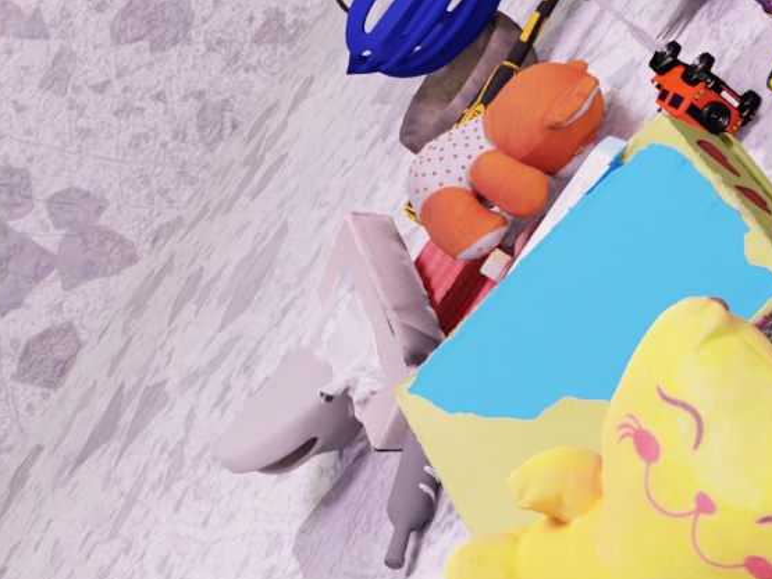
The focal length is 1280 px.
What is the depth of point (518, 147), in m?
0.94
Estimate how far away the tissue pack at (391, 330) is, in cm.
97.7
